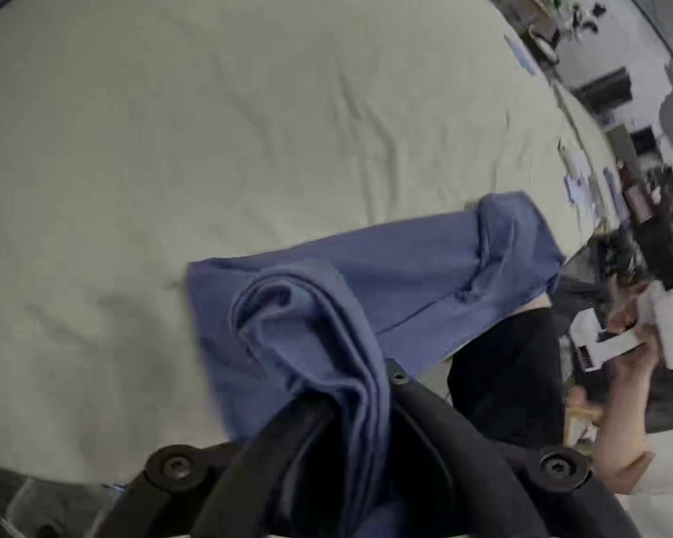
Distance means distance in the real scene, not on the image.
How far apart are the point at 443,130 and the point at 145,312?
1.262ft

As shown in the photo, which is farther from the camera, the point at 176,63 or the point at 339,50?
the point at 339,50

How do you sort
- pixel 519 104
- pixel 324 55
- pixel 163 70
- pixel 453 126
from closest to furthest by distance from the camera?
pixel 163 70, pixel 324 55, pixel 453 126, pixel 519 104

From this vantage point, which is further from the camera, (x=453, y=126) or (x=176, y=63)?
(x=453, y=126)

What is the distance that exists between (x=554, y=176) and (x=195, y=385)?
0.749 m

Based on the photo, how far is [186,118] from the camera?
0.185m

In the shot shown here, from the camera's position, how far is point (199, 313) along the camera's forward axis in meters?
0.182

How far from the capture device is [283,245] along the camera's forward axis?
0.207 metres

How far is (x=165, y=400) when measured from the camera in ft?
0.545

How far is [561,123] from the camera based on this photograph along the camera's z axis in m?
0.571

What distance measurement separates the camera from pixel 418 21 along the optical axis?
1.090 feet

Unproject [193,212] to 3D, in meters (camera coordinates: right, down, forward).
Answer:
(-0.113, -0.042, 0.185)

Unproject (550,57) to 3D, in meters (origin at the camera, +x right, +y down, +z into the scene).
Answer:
(2.916, -2.913, 1.938)

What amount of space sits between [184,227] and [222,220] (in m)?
0.031

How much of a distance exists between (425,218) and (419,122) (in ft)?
0.431

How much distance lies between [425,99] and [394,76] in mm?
54

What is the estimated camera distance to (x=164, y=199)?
17.7 cm

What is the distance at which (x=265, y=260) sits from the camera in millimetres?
200

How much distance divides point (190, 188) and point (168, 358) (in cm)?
13.3

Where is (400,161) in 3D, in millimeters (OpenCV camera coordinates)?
(68, -116, 261)

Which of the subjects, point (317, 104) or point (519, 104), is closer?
point (317, 104)

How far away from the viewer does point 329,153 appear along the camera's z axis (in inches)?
9.07

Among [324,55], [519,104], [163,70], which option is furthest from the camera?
[519,104]
